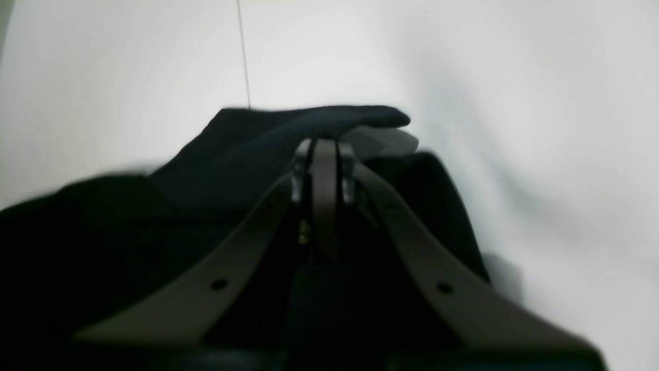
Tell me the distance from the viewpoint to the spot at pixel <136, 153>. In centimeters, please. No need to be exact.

about 28cm

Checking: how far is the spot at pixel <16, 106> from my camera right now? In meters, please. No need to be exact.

about 0.35m

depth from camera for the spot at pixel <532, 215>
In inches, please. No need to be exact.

about 7in

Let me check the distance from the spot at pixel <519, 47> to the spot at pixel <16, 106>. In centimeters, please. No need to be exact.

about 54cm

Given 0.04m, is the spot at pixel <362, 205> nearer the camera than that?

nope

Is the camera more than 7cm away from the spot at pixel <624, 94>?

yep

